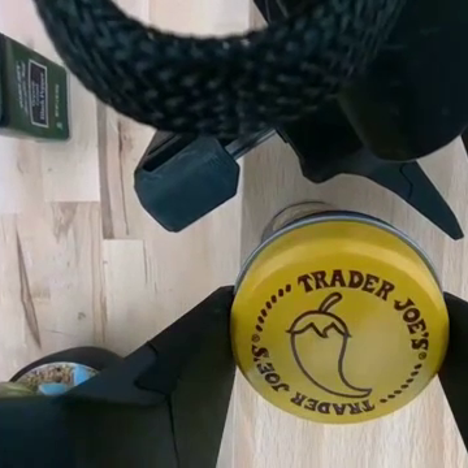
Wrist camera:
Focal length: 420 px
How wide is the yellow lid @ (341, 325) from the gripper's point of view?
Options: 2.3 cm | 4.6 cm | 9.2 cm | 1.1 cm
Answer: 4.6 cm
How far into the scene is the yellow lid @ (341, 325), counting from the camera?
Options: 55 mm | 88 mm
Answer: 88 mm
